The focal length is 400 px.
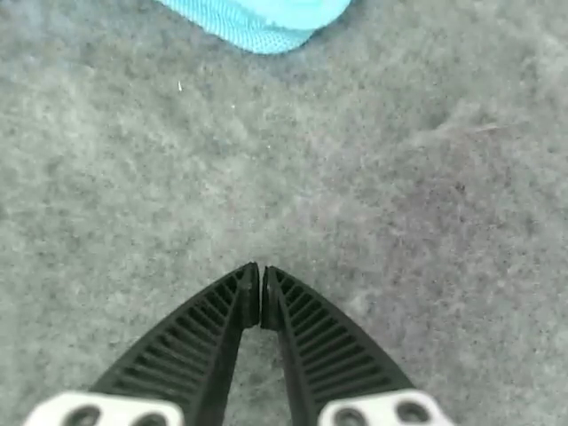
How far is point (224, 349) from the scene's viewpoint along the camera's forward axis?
9.6cm

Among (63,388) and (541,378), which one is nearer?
(63,388)

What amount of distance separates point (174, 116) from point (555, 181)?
5.63 inches

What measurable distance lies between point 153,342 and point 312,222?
2.63 inches

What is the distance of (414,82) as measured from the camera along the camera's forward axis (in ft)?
0.487

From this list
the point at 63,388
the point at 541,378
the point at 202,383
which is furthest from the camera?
the point at 541,378

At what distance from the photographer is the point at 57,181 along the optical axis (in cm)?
12.9

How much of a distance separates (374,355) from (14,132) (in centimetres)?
12.7

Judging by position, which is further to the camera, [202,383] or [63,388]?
[63,388]

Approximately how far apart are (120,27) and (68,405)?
117mm

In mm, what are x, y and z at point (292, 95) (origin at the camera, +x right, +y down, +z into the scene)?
(0, -42, 141)

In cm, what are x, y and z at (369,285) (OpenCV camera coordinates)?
(2.7, 2.5, 14.1)

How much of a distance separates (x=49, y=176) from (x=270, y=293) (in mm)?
80

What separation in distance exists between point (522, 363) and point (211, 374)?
0.396ft

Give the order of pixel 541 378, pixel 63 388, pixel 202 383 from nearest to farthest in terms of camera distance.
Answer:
pixel 202 383, pixel 63 388, pixel 541 378

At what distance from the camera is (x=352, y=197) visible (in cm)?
14.2

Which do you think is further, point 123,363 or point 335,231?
point 335,231

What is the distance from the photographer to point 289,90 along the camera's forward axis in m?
0.141

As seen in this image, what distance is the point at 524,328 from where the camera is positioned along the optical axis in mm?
148

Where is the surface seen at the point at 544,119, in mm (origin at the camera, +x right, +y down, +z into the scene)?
(97, -36, 155)

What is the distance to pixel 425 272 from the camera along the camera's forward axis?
5.66 inches

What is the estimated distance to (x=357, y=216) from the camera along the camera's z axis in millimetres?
141

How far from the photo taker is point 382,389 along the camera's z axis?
0.264 feet
